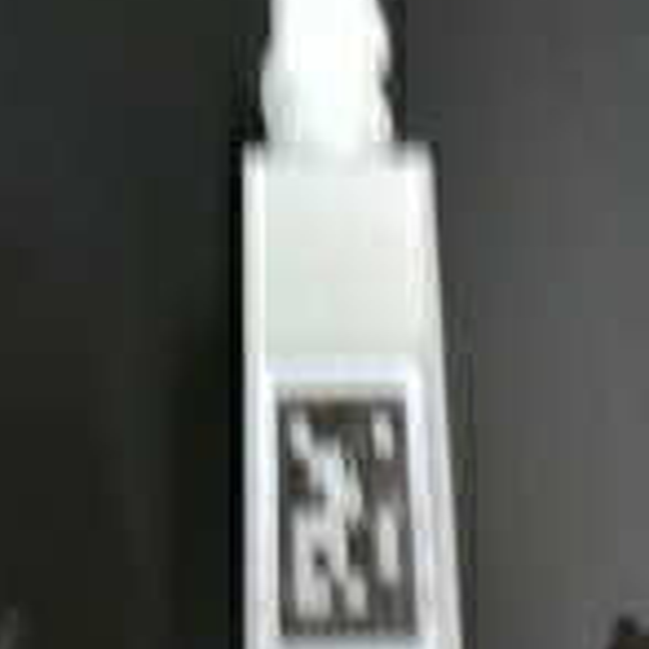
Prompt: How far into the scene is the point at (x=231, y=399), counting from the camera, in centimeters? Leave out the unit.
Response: 13.3

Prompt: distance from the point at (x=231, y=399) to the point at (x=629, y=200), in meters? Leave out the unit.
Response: 0.085

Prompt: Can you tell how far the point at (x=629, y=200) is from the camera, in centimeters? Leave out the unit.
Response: 14.9

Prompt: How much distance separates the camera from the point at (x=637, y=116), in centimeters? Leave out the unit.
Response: 15.3

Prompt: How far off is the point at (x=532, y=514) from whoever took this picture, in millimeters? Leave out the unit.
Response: 134

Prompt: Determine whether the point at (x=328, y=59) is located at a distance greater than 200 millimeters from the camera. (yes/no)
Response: No

